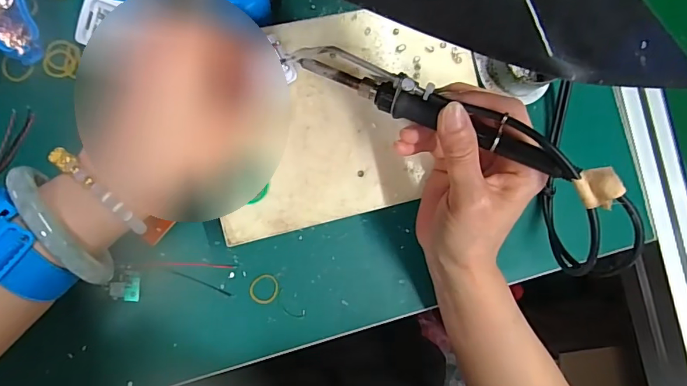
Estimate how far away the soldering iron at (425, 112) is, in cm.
27.3
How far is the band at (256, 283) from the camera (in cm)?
35.5
